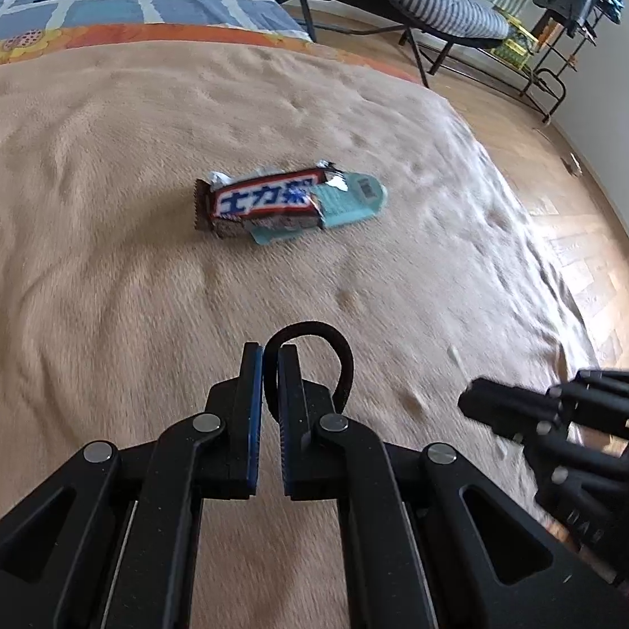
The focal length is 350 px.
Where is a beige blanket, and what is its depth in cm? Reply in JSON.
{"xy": [46, 303], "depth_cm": 14.4}
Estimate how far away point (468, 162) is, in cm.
34.4
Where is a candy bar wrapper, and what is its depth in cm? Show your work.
Pixel: (270, 201)
Edge pixels: (264, 175), (271, 229)
Apparent size = √((271 − 264)² + (229 − 175)²) = 54 px
Real size ≈ 3.0 cm
Distance = focal length × real size ÷ apparent size = 350 × 3.0 ÷ 54 = 19.4 cm
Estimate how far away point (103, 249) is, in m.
0.167
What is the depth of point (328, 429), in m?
0.074
